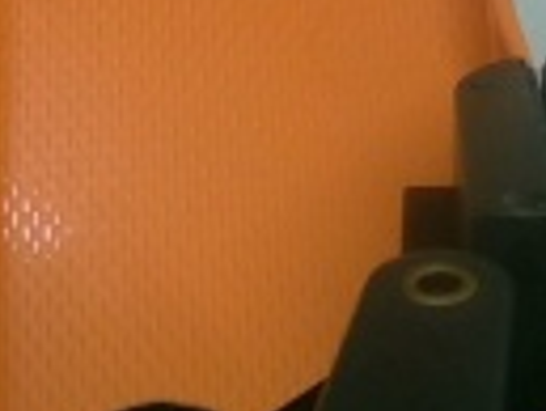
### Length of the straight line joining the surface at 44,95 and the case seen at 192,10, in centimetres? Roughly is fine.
They're about 2 centimetres apart.

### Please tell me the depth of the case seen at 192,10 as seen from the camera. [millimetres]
It's 109 millimetres away.

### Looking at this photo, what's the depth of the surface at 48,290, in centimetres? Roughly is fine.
Looks like 11 centimetres.

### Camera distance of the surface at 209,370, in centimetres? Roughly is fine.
That's 10 centimetres.

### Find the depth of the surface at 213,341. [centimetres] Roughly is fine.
The surface at 213,341 sits about 10 centimetres away.

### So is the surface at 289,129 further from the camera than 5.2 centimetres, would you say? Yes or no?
Yes.

